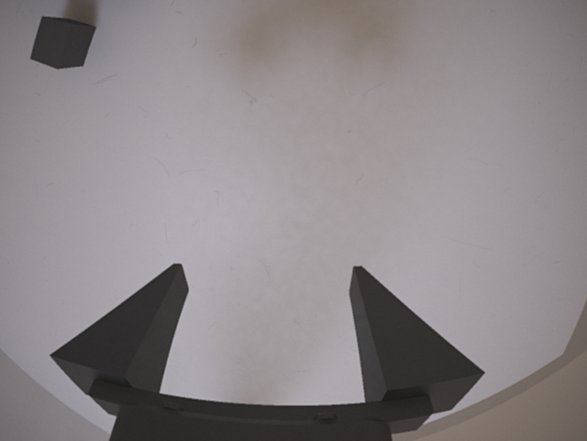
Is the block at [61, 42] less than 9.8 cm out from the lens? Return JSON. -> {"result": false}
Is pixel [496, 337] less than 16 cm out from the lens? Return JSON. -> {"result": false}
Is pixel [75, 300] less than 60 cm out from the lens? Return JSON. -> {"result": true}
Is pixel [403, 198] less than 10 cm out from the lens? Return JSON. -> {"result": false}
